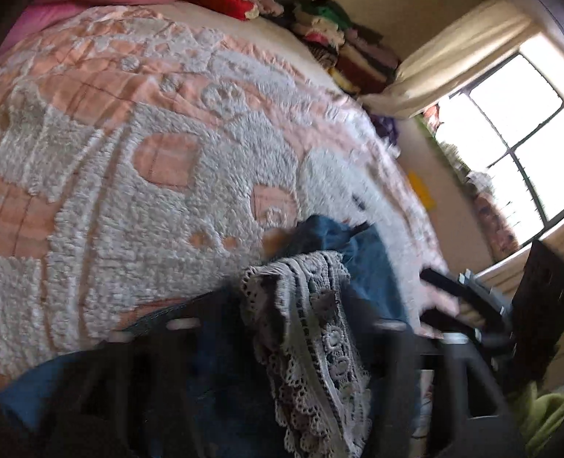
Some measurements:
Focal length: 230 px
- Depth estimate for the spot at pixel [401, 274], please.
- 0.272 metres
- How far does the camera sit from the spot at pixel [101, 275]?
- 0.084 metres
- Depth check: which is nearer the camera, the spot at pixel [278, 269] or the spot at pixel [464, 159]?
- the spot at pixel [278, 269]
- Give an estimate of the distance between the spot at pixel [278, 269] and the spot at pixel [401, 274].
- 0.244 metres
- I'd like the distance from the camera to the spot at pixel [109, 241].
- 0.093 metres
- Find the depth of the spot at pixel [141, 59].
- 0.155 metres
